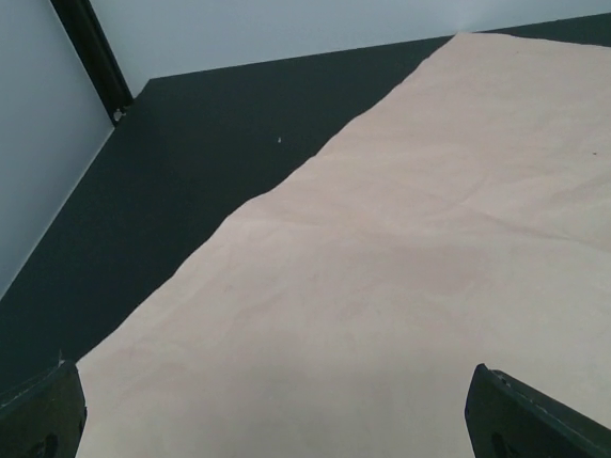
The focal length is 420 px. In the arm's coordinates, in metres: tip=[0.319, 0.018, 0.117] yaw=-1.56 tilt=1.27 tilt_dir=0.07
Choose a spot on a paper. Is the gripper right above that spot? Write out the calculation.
Paper: at (298, 367)
Spot straight below the gripper: below the picture
Error right in the picture ≈ -0.006 m
Error up in the picture ≈ 0.069 m
Picture right, in the arm's axes = (cos(yaw), sin(yaw)) = (cos(-1.56), sin(-1.56)) = (0.011, -1.000)
Picture up, in the arm's axes = (-sin(yaw), cos(yaw)) = (1.000, 0.011)
Move = error right × picture right + error up × picture up = -0.006 × (0.011, -1.000) + 0.069 × (1.000, 0.011) = (0.069, 0.007) m
New position = tip + move = (0.319, 0.018) + (0.069, 0.007) = (0.388, 0.025) m
Distance to move = √(0.069² + 0.007²) = 0.069 m
Lined up (within 0.02 m)? 0.069 ≥ 0.02, so no
